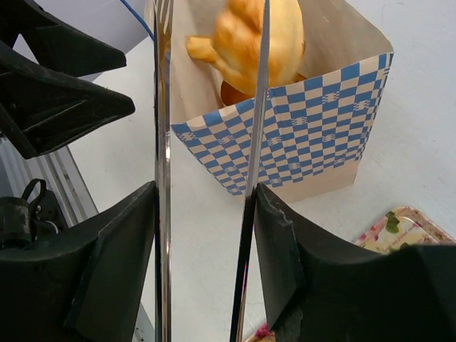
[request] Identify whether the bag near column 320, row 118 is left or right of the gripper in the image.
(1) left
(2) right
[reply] (2)
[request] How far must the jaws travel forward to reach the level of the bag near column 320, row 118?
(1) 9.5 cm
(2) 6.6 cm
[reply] (1)
